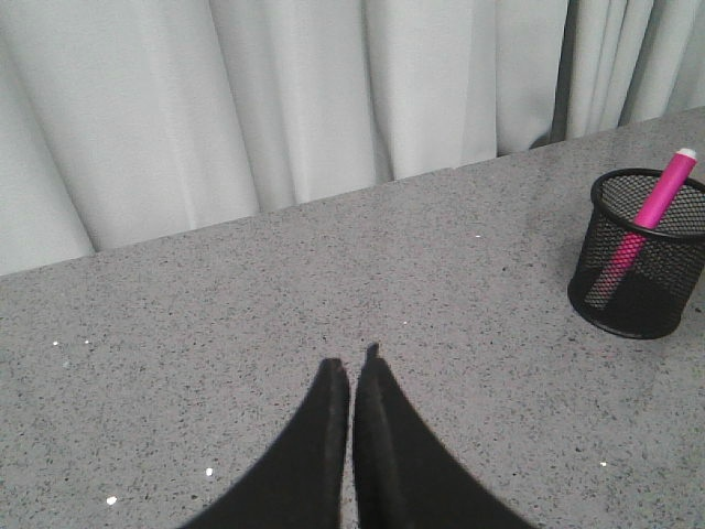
pixel <379, 173> depth (from camera) - 23.9 inches
pixel <505, 240> distance from lens - 19.8 inches
direct distance pixel <379, 173>–pixel <127, 306> - 11.7 inches
pixel <127, 306> depth from viewpoint - 17.5 inches
camera-to-pixel <348, 441> distance - 9.2 inches
depth at pixel <595, 509> - 12.0 inches
distance from camera to pixel <262, 473> - 2.8 inches
distance camera to pixel <480, 412> - 14.0 inches
